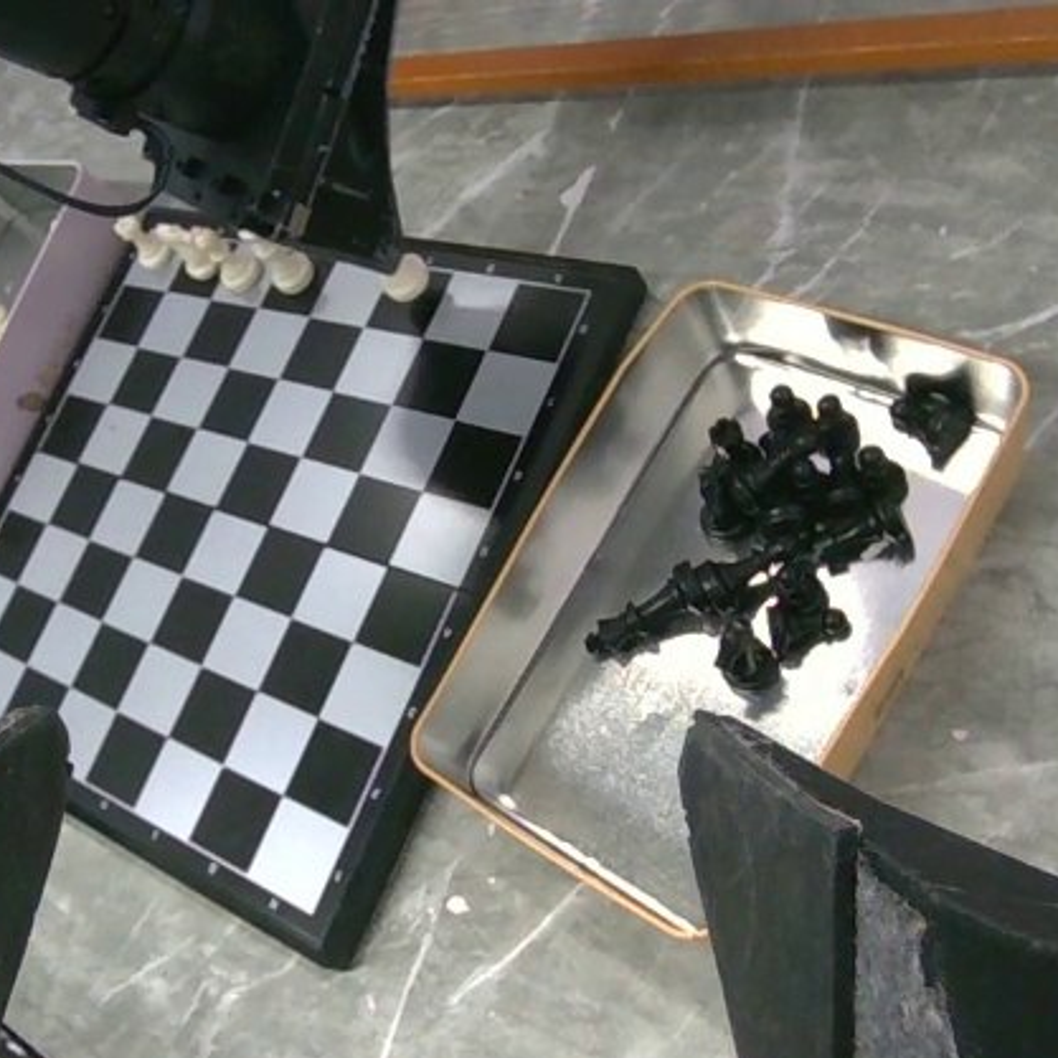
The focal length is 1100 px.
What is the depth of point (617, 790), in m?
0.372
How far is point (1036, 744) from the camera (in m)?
0.320
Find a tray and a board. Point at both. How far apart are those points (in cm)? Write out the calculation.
Tray: at (546, 729), depth: about 39.2 cm
Board: at (293, 455), depth: about 46.6 cm
Offset in the image plane: about 14.5 cm
Depth offset = 46.6 - 39.2 = 7.4 cm
Total distance = sqrt(offset in the image plane^2 + depth offset^2) = sqrt(14.5^2 + 7.4^2) = 16.3 cm
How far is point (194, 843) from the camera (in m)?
0.423
